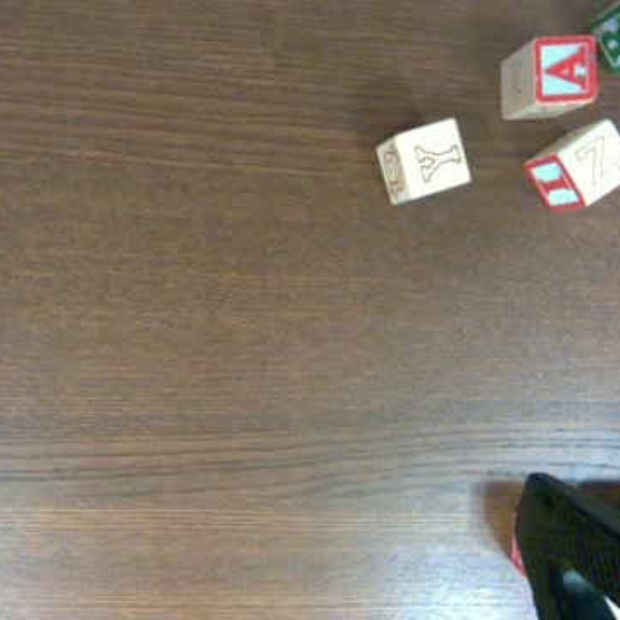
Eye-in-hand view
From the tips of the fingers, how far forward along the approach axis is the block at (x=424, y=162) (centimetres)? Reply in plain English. Along where the gripper points, the separation between its tips and the block at (x=424, y=162) is 19.0 centimetres.
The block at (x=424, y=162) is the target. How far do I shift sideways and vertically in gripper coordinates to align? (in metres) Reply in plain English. The sideways and vertical offset from the gripper's axis to the block at (x=424, y=162) is 0.082 metres to the right and 0.021 metres up.
